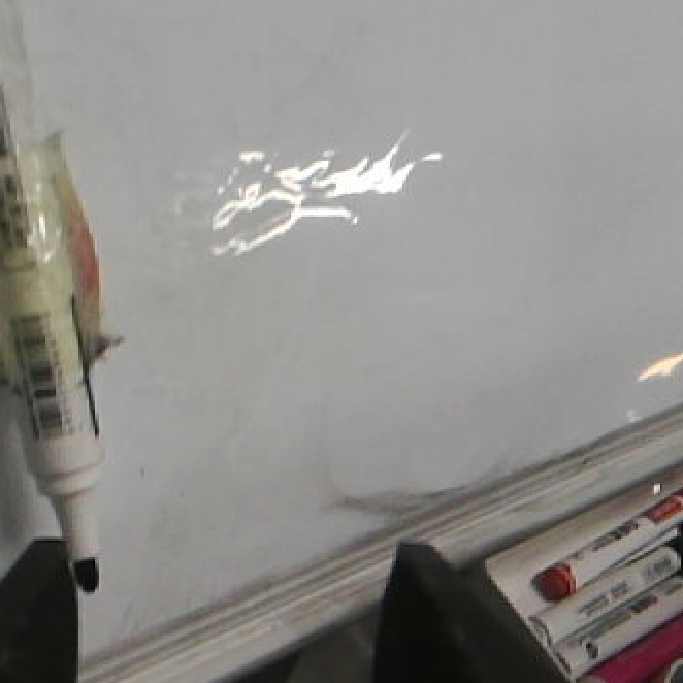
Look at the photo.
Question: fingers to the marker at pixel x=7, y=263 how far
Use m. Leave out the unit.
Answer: 0.093

